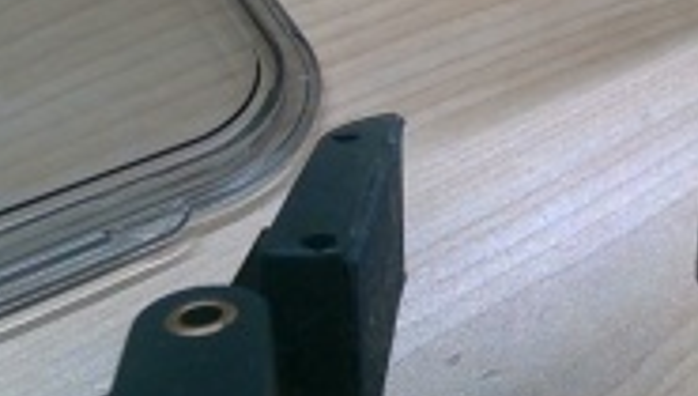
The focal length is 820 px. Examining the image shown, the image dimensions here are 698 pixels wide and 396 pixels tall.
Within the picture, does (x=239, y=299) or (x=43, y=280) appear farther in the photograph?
(x=43, y=280)

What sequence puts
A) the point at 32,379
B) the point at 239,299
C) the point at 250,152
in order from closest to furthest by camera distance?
the point at 239,299 → the point at 32,379 → the point at 250,152

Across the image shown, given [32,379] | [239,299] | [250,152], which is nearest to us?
[239,299]

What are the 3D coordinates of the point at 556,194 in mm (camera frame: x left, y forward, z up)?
(-40, 153, 1)

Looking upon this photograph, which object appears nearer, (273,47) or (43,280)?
(43,280)

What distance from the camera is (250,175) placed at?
0.15 metres

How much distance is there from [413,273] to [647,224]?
0.149 feet

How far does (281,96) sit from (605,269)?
2.76 inches

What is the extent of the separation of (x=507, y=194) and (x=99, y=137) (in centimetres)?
7.7

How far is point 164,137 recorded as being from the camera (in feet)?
0.53

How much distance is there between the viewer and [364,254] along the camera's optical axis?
78 mm

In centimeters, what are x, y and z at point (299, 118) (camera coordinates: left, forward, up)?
(0.9, 16.2, 1.6)

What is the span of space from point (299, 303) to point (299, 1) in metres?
0.12

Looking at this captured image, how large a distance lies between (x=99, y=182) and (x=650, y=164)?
10.3 cm

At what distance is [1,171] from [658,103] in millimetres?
128

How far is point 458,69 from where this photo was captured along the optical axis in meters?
0.17

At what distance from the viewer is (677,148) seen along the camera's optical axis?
6.27 inches

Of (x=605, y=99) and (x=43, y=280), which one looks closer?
(x=43, y=280)

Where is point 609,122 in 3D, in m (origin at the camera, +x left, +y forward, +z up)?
(-0.054, 0.164, 0.016)

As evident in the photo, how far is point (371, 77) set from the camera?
0.17 m

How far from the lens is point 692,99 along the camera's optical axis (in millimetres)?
167

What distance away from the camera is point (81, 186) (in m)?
0.15

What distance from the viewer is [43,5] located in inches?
7.18
